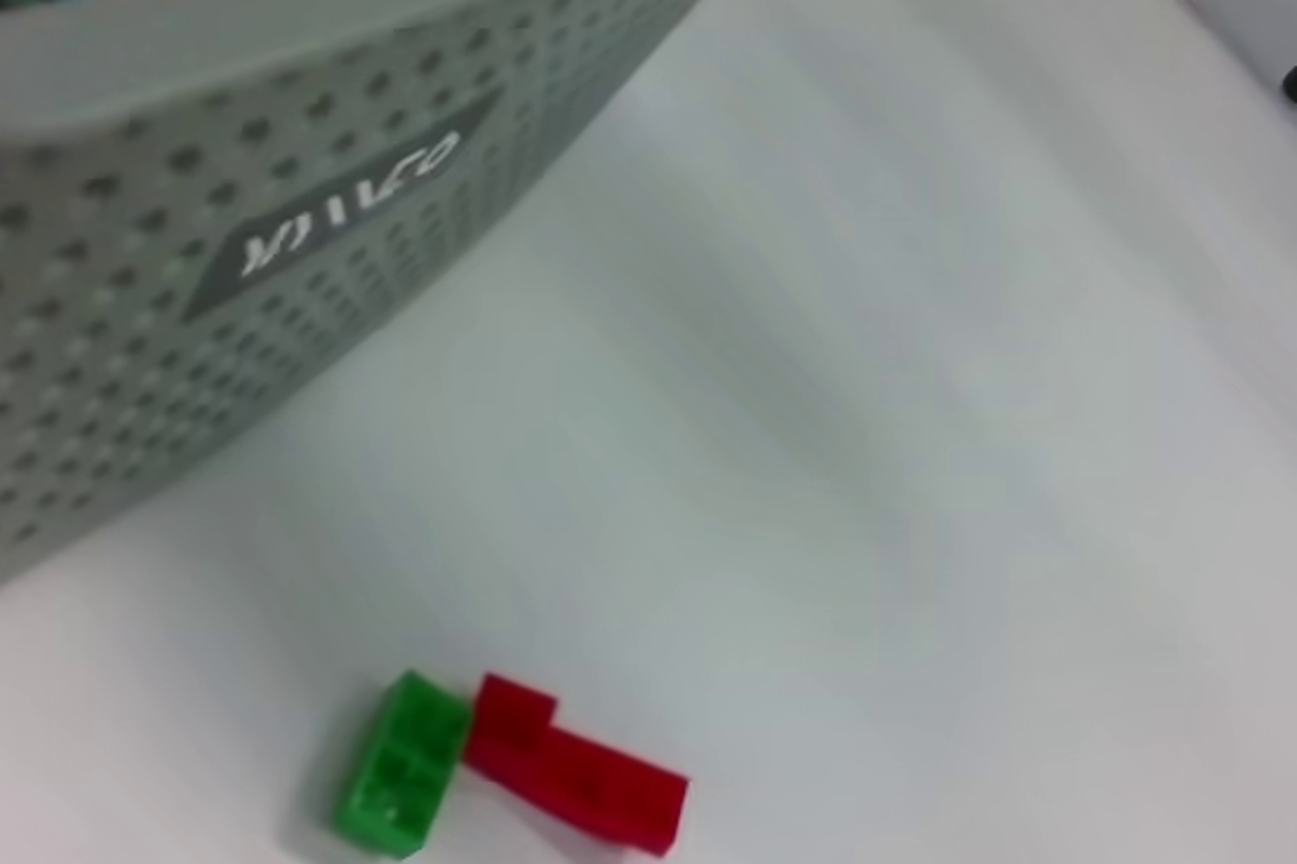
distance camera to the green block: 26.4 centimetres
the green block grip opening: 1.8 centimetres
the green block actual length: 3.3 centimetres
